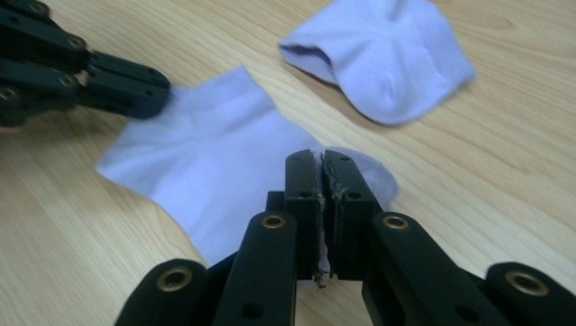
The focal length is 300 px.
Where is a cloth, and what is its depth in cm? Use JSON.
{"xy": [197, 158], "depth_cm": 16.1}
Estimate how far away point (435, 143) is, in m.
0.158
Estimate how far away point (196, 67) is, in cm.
19.6
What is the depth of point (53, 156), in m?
0.174
